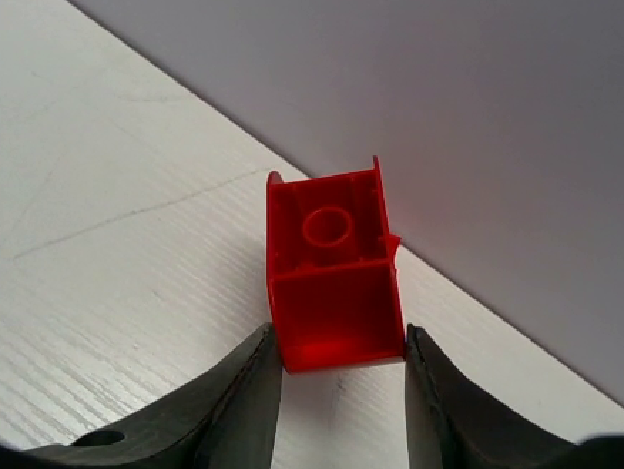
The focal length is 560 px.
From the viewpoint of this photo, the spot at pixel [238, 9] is 20.5 centimeters away.
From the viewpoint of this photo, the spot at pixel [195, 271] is 20.9 centimeters away.
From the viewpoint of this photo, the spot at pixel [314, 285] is 13.8 centimeters away.
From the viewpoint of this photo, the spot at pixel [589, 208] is 17.1 centimeters away.
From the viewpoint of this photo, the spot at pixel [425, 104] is 18.3 centimeters away.
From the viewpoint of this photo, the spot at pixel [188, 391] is 10.0 centimeters away.
